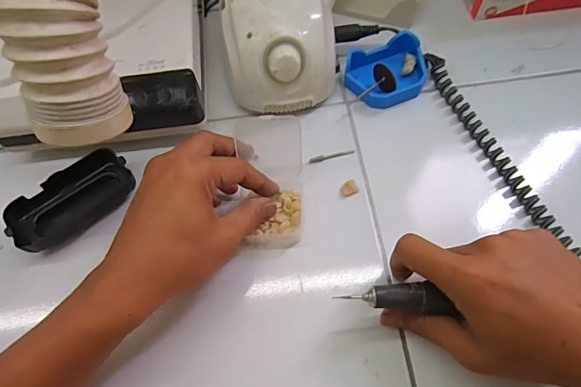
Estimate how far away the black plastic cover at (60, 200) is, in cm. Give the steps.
Edges: (8, 237), (125, 160)
Physical size ~ 12.6 cm
Apparent size = sqrt((125 - 8)**2 + (237 - 160)**2) = 140 px
Focal length ~ 390 px
Depth = focal length * physical size / apparent size = 390 * 12.6 / 140 = 35.1 cm
